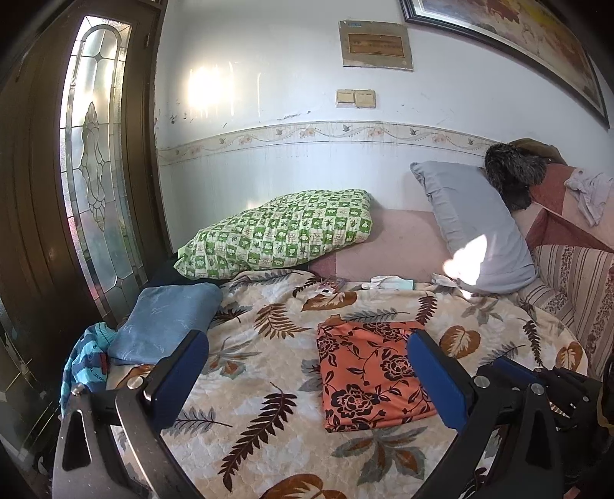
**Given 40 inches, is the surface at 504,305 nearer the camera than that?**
yes

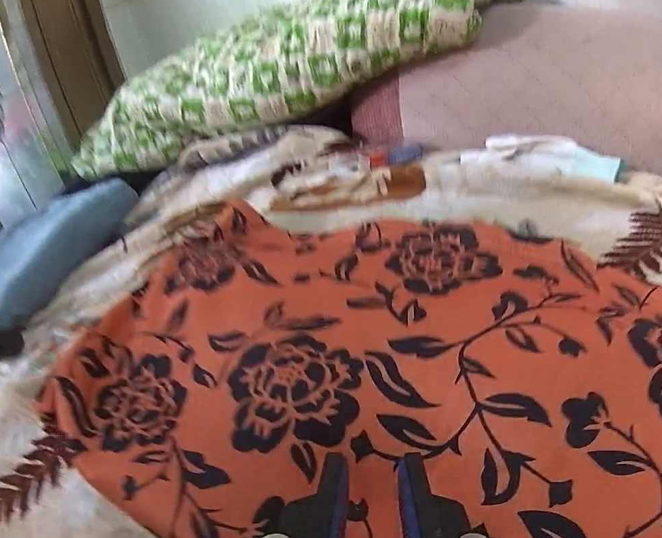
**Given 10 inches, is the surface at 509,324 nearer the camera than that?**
yes

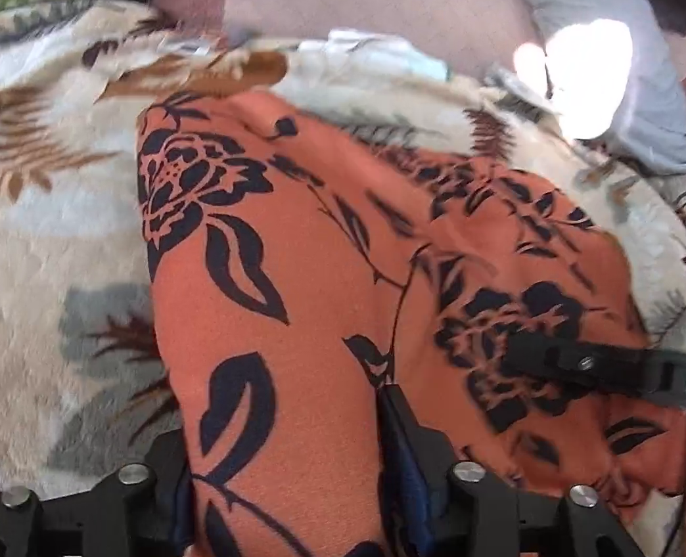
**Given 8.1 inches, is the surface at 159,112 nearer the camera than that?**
yes

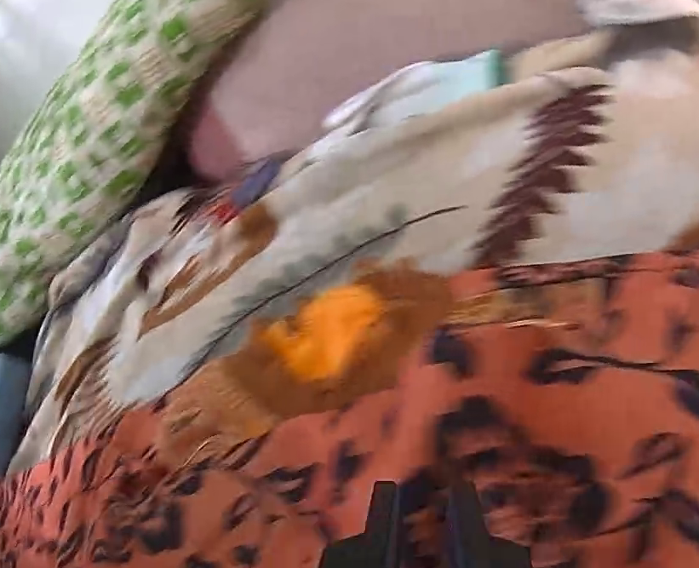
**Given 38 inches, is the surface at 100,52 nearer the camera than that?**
yes

